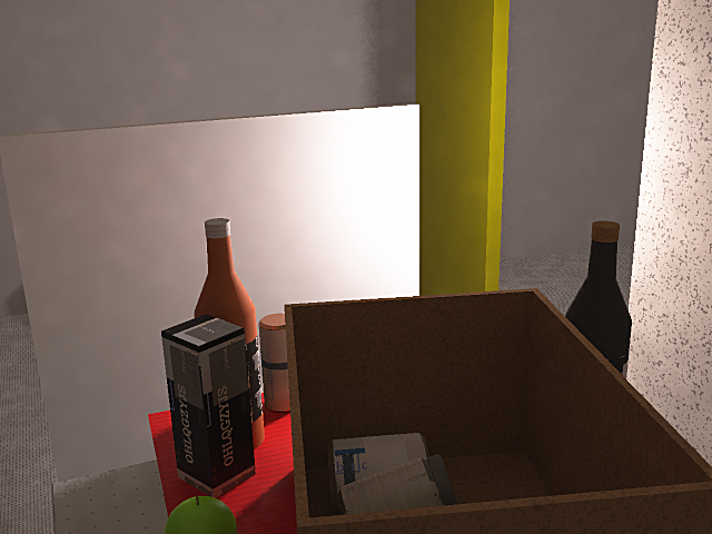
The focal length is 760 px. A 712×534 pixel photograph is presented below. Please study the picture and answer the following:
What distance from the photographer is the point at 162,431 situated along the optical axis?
3.399 ft

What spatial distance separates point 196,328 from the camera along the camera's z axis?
870 mm

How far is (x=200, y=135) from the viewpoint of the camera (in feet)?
4.045

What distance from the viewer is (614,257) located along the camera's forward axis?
86.1 cm

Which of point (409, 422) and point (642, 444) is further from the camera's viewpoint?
point (409, 422)

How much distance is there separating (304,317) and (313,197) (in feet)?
1.653

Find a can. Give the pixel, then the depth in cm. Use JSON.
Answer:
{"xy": [274, 363], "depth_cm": 104.6}

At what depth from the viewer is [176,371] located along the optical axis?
2.848 ft

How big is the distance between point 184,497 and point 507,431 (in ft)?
1.319

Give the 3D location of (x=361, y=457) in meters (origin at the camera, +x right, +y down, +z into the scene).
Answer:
(0.006, 0.210, 0.836)

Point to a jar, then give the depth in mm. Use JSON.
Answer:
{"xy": [399, 488], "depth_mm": 772}

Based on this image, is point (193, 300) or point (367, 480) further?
point (193, 300)

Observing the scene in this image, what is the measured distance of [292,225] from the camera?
1340mm

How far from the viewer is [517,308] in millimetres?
897

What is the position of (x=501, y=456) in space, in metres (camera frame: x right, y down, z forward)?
(0.182, 0.238, 0.951)

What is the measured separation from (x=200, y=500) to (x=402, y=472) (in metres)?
0.209

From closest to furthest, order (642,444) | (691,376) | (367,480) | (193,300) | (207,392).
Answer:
(642,444), (367,480), (207,392), (691,376), (193,300)

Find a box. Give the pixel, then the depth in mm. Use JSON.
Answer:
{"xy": [209, 403], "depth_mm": 853}

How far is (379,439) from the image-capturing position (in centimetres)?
85.8

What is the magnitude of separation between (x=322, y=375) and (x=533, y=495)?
0.281 metres
